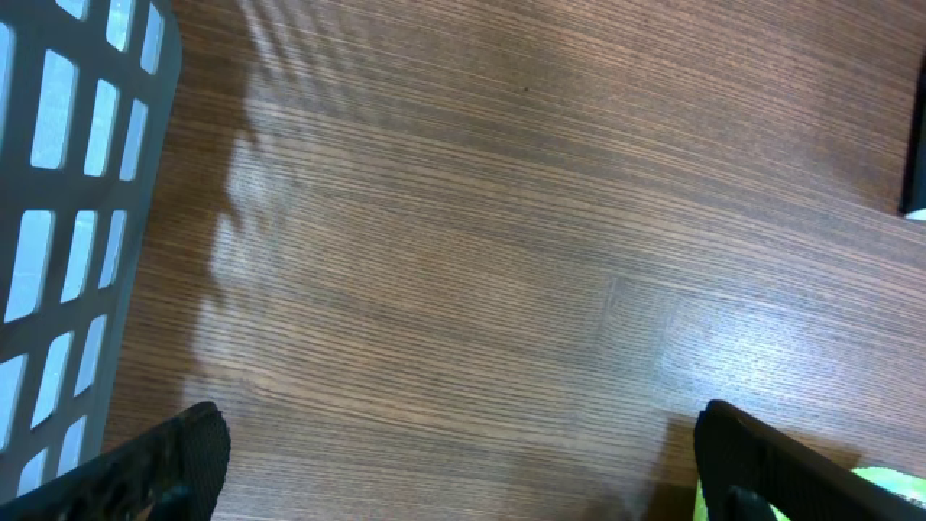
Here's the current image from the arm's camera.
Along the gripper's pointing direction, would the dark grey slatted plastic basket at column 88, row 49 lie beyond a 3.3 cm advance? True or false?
True.
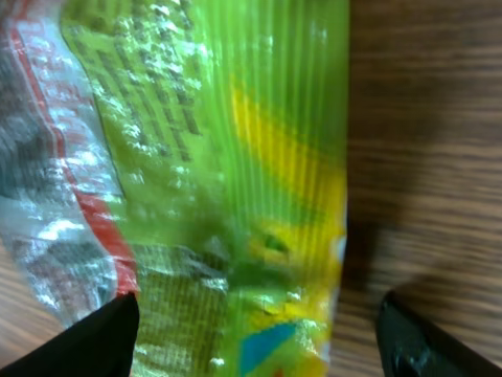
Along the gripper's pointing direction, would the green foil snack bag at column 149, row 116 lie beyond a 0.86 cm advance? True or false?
True.
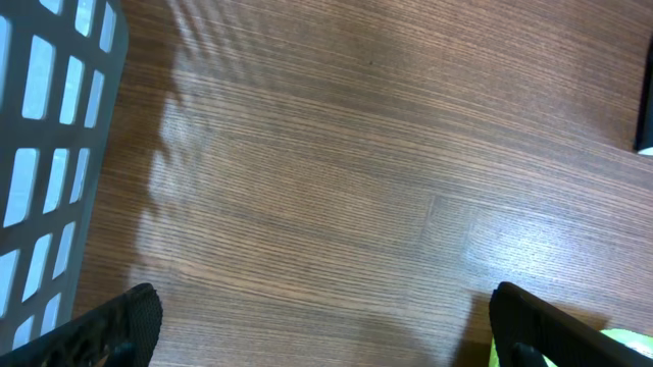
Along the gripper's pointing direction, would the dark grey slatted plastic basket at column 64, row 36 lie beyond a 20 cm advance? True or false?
False.
